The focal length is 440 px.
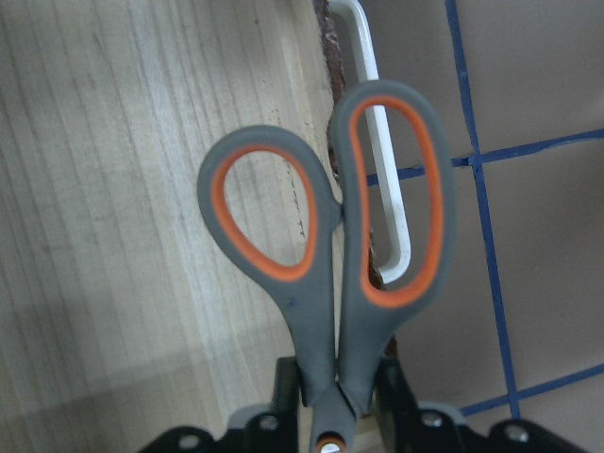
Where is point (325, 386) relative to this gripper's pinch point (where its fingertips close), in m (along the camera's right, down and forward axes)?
(-0.005, -0.007, -0.017)

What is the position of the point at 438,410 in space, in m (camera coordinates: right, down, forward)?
(0.035, 0.050, 0.116)

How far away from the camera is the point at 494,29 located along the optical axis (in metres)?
0.401

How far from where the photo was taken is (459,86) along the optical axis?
0.400 meters

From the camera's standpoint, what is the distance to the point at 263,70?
0.266 metres

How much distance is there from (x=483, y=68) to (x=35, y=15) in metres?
0.354

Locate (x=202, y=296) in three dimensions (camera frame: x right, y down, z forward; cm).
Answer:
(-6.4, 4.5, 26.5)

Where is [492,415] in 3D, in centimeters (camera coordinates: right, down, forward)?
(18.6, 19.4, 44.0)

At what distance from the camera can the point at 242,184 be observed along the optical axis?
0.879 ft

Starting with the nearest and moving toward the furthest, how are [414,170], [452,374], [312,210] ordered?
1. [312,210]
2. [414,170]
3. [452,374]

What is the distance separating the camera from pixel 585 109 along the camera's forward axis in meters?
0.424

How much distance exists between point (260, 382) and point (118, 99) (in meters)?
0.191

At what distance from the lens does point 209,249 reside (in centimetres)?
26.4

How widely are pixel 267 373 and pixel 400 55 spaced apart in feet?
0.951

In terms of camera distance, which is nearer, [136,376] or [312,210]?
[312,210]

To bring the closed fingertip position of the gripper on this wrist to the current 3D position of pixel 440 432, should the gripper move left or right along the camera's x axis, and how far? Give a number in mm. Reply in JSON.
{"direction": "right", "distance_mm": 22}

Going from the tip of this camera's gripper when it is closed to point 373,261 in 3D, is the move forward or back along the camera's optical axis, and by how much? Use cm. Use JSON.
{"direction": "forward", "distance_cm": 6.6}

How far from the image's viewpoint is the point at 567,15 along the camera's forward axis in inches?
16.19

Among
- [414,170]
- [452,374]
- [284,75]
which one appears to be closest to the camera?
[284,75]

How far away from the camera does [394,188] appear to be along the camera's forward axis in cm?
25.7

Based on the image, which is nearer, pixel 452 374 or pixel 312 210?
pixel 312 210

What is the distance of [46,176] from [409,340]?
328mm

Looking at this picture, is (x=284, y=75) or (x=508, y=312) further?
(x=508, y=312)

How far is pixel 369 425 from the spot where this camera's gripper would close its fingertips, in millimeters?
20

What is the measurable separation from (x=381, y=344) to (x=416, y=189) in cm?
28.2

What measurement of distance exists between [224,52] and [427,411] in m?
0.224

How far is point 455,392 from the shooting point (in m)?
0.430
